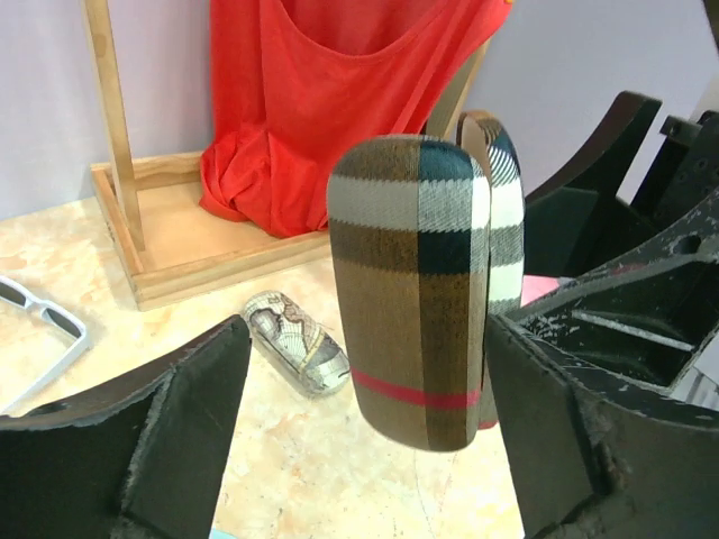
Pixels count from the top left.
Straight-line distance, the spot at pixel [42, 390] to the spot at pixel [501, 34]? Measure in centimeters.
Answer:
They're about 80.1cm apart.
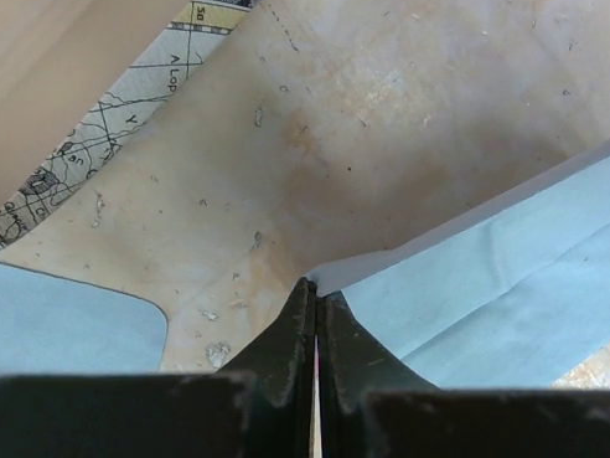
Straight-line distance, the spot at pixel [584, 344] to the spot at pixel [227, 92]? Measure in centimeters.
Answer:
They're about 17.2cm apart.
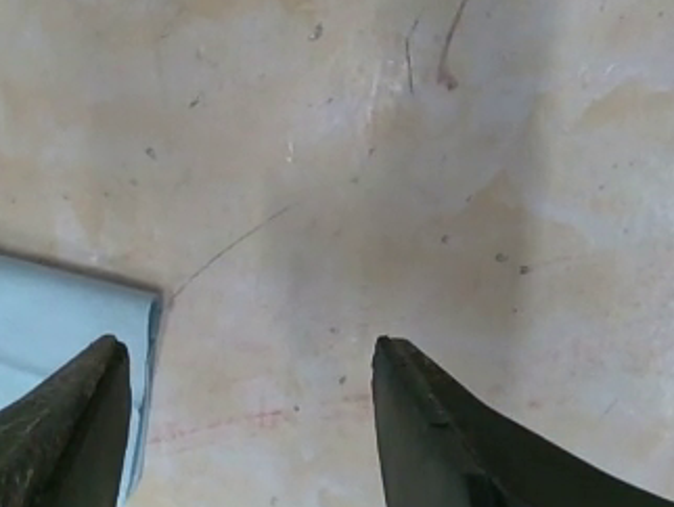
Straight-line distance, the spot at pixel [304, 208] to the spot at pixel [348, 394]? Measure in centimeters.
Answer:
They're about 4.7cm apart.
